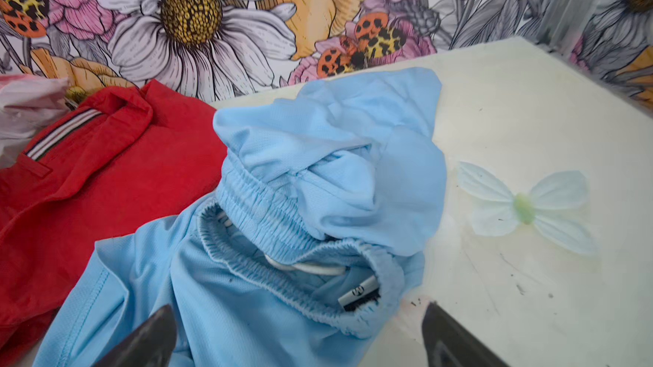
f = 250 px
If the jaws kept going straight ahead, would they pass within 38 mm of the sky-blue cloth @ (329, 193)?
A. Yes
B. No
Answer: A
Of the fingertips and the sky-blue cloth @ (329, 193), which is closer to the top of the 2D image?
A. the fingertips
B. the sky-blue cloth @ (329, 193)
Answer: B
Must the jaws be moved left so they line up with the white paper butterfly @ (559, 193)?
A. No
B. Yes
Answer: A
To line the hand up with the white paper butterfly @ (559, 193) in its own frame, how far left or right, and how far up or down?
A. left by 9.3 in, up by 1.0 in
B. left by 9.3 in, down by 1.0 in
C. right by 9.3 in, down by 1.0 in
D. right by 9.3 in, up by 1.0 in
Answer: C
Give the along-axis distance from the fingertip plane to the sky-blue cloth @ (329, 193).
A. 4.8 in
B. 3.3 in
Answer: B
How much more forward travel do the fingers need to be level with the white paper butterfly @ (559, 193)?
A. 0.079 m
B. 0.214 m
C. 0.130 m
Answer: C
